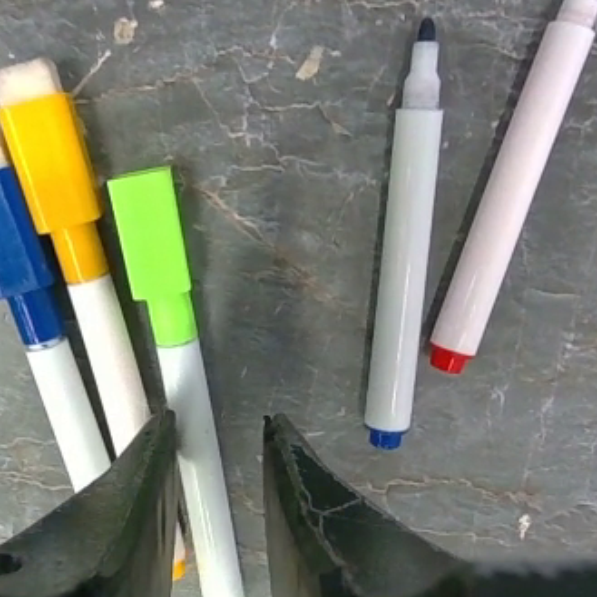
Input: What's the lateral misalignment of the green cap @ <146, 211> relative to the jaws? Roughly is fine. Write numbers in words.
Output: left by fourteen millimetres
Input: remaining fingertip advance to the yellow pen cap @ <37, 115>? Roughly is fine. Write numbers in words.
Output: thirty-four millimetres
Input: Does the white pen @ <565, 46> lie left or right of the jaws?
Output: right
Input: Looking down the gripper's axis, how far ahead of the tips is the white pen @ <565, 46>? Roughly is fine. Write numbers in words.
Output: forty-nine millimetres
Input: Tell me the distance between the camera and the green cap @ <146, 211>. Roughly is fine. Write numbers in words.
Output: one hundred thirty-three millimetres
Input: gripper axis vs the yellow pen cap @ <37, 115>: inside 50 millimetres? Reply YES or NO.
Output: NO
